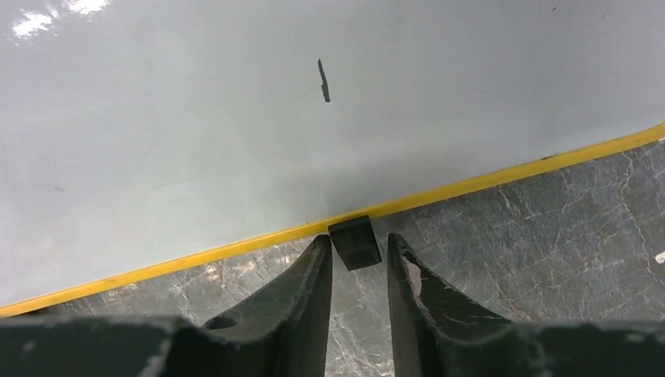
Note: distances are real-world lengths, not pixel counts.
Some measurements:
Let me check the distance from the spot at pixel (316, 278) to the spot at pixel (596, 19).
9 centimetres

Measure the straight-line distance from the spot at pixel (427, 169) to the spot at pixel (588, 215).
8 centimetres

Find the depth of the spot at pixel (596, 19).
9 centimetres

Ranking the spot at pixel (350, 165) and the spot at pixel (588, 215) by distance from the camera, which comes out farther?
the spot at pixel (588, 215)

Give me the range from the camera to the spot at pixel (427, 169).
11 centimetres

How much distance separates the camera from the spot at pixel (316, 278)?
10 centimetres

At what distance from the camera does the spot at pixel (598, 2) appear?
9 centimetres

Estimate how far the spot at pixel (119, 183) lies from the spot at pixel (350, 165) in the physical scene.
6 centimetres

